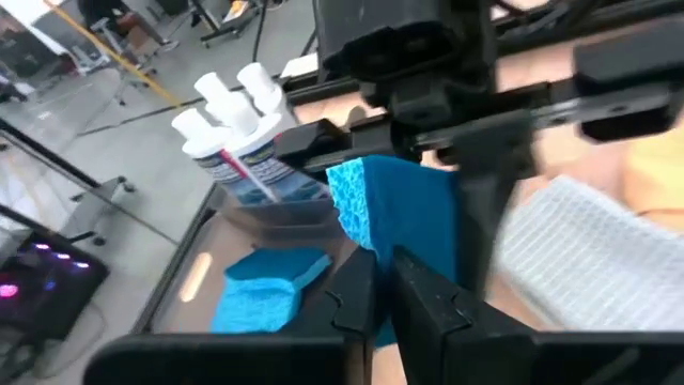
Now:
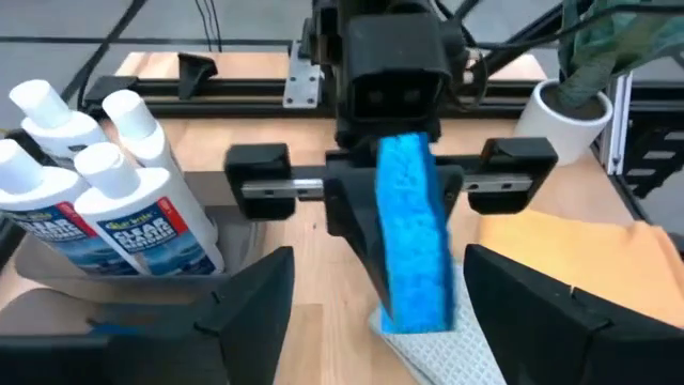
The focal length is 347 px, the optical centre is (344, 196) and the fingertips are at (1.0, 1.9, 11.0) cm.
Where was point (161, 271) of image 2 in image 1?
[291, 202]
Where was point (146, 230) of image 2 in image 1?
[271, 164]
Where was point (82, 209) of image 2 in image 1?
[229, 148]
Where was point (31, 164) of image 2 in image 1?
[205, 124]
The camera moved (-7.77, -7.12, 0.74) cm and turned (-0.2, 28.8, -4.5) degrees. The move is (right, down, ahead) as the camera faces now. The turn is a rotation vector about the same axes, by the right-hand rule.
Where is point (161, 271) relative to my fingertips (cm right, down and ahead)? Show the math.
Same point in image 1: (291, 202)
Lens distortion: small
With the camera's turn undone = (291, 202) rotated by (0.2, -28.8, 4.5) degrees = (78, 189)
Disparity in x = 78 - 161 = -83 px
Pixels from centre = 78 - 344 = -266 px
Depth = (focal length × move right - pixels from centre × move ahead) / disparity = (347 × (-7.77) - (-266) × 0.74) / (-83) = (-2696.19 - (-196.84)) / (-83) = -2499.35 / (-83) = 30.1 cm
Right of the camera ≈ -16.0 cm
Down from the camera ≈ 6.6 cm
Offset = (right, down, depth) - fingertips = (-16.0, 6.6, 30.1) - (1.0, 1.9, 11.0) = (-17.0, 4.7, 19.1) cm
Between the fingers? no
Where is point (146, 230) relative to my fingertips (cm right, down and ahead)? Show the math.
Same point in image 1: (271, 164)
Lens distortion: small
With the camera's turn undone = (271, 164) rotated by (0.2, -28.8, 4.5) degrees = (50, 138)
Disparity in x = 50 - 146 = -96 px
Pixels from centre = 50 - 344 = -294 px
Depth = (focal length × move right - pixels from centre × move ahead) / disparity = (347 × (-7.77) - (-294) × 0.74) / (-96) = (-2696.19 - (-217.56)) / (-96) = -2478.63 / (-96) = 25.8 cm
Right of the camera = (x - centre x) × depth / focal length = (146 - 344) × 25.8 / 347 = -14.7 cm
Down from the camera = (y - centre y) × depth / focal length = (230 - 196) × 25.8 / 347 = 2.5 cm
Offset = (right, down, depth) - fingertips = (-14.7, 2.5, 25.8) - (1.0, 1.9, 11.0) = (-15.7, 0.6, 14.8) cm
Between the fingers? no
